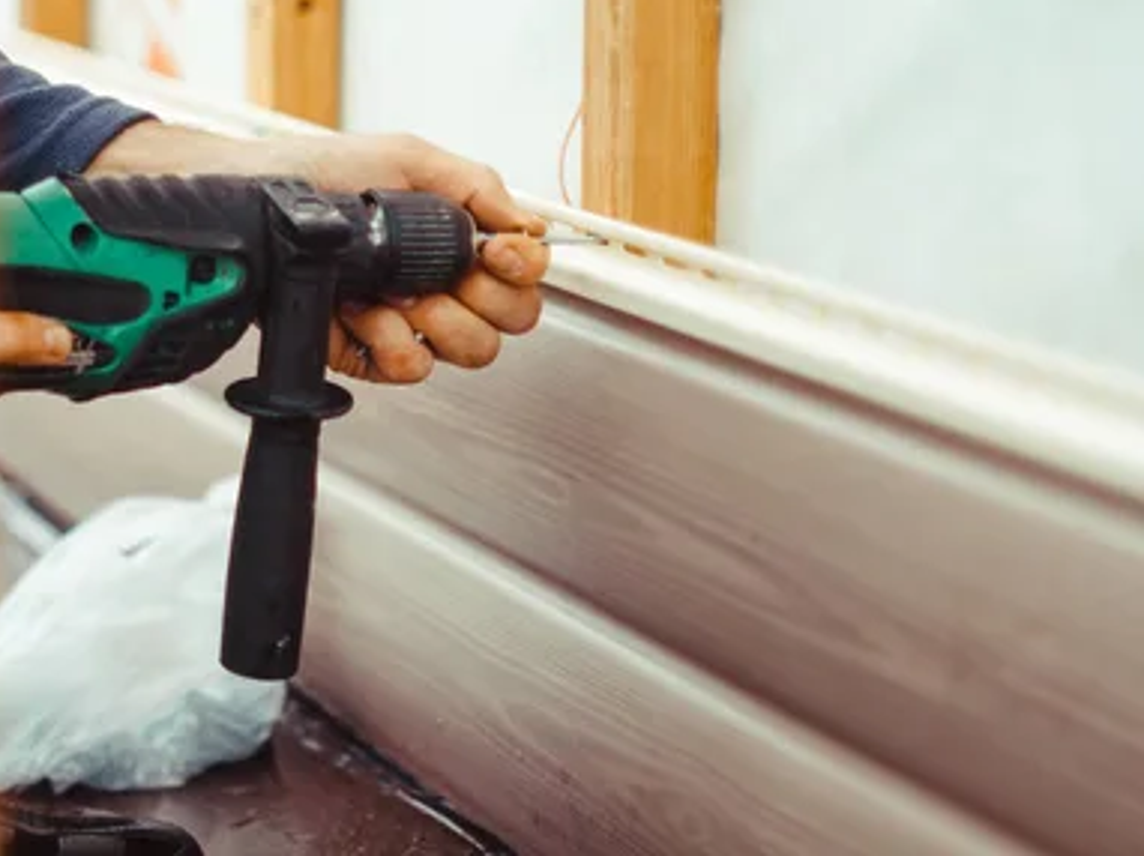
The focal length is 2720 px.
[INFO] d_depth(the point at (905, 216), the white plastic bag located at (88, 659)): 0.27 m
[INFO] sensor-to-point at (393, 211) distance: 1.15 m
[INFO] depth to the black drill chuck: 1.14 m
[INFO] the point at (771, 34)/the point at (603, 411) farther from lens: the point at (771, 34)
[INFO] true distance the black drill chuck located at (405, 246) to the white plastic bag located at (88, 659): 0.30 m
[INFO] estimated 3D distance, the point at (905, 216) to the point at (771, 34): 0.16 m
